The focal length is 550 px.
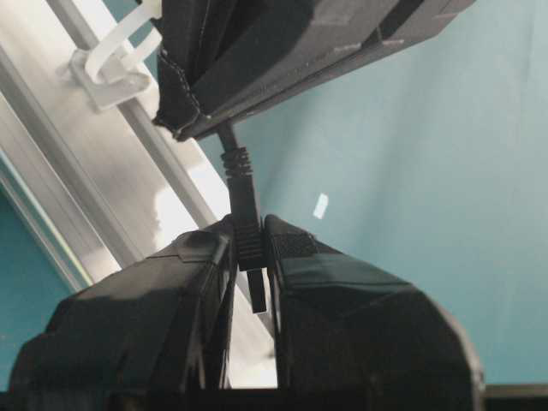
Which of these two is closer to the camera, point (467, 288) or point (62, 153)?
point (62, 153)

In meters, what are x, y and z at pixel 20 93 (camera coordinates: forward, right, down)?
(0.168, -0.076, -0.033)

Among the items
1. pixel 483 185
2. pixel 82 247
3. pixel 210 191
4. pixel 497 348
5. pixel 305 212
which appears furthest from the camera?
pixel 483 185

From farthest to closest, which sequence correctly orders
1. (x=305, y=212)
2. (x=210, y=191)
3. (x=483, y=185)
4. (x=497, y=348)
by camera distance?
(x=483, y=185) → (x=497, y=348) → (x=305, y=212) → (x=210, y=191)

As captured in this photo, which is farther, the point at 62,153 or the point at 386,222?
the point at 386,222

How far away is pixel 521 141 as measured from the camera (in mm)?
330

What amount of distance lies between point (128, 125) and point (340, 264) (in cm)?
10.9

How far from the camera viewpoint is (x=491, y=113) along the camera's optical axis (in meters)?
0.32

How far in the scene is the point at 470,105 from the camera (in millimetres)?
316

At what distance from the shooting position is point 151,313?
70 mm

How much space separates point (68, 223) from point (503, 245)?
234mm

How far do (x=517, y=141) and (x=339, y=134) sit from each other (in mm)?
133

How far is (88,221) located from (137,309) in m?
0.10

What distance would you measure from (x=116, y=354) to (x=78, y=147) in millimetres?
124

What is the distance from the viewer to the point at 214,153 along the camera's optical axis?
22.9cm

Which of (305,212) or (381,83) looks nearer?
(305,212)

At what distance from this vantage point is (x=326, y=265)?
0.10 m

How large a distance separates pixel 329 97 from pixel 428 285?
10.4 centimetres

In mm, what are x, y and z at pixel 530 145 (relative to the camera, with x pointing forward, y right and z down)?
(334, 163, -34)

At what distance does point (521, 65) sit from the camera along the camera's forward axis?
35.1 centimetres

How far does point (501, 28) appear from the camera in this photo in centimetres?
35.1

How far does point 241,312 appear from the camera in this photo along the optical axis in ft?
0.60

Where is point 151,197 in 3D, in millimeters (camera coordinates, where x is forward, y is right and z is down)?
(179, -37, -1)
